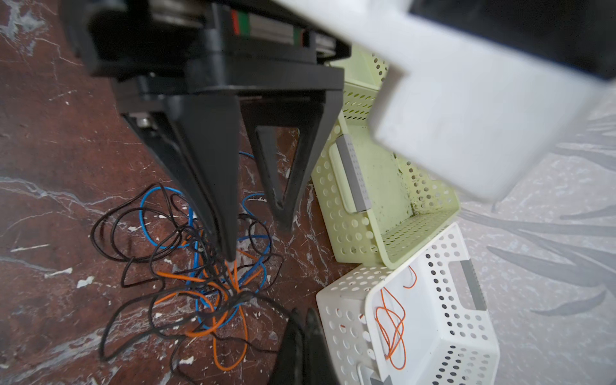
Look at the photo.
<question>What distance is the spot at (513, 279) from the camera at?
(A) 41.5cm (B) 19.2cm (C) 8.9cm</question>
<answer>(A)</answer>
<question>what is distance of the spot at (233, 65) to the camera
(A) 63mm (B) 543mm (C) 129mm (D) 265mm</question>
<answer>(A)</answer>
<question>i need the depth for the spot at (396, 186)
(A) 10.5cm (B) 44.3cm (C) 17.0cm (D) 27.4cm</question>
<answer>(B)</answer>
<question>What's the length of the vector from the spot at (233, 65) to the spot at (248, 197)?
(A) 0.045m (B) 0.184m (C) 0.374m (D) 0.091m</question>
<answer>(B)</answer>
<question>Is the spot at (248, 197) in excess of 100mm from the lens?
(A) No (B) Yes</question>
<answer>(B)</answer>
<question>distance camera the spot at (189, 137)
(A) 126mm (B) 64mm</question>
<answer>(B)</answer>
